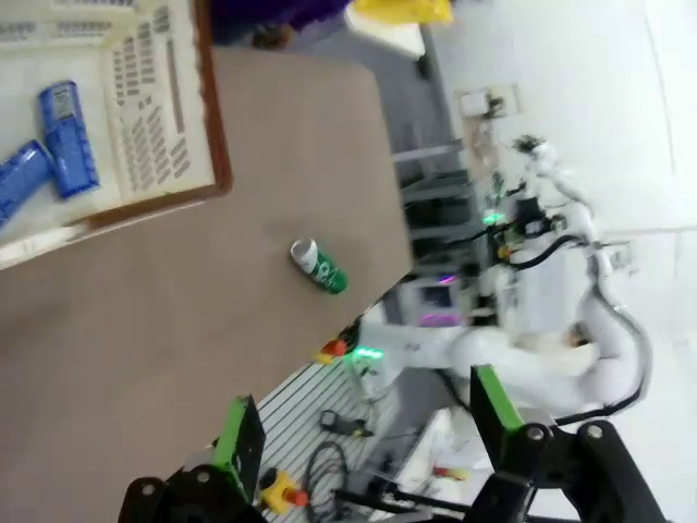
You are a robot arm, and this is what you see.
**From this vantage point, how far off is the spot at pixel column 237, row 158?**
25.5 in.

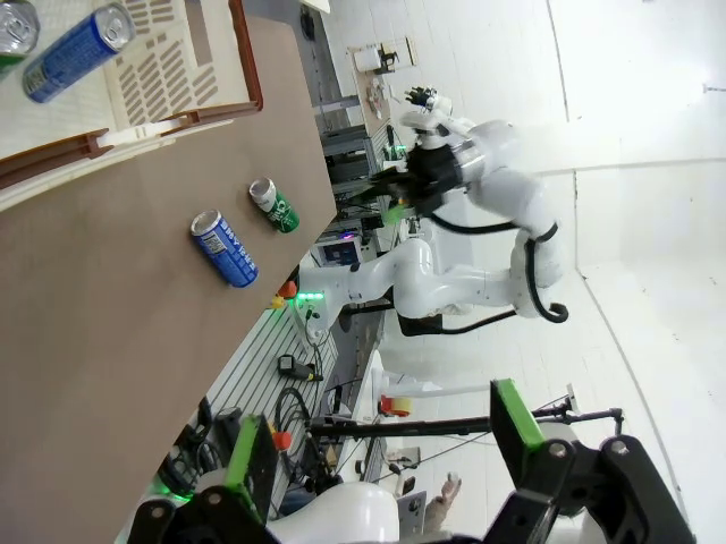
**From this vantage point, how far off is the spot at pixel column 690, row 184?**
118.4 in.

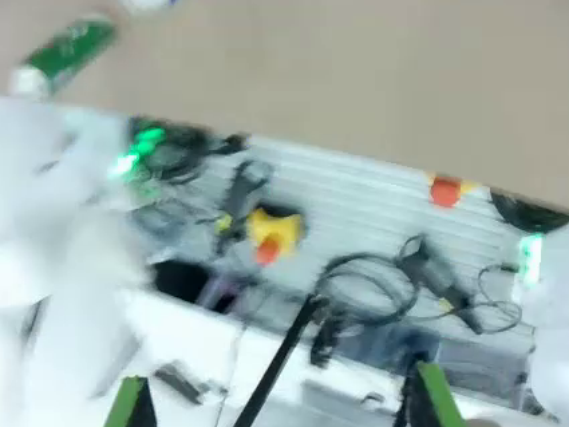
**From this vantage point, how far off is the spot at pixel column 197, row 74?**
20.5 in.

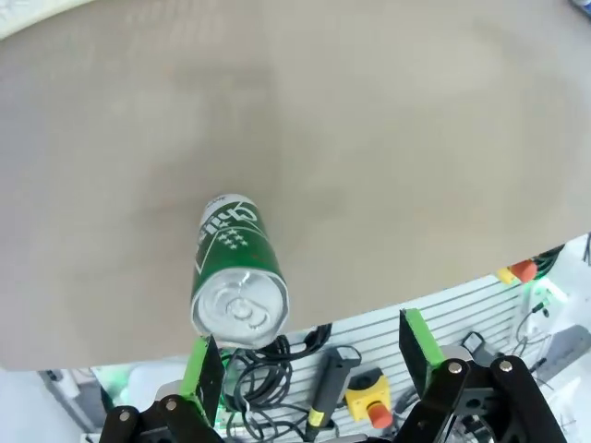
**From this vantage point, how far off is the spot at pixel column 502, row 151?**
13.1 in.

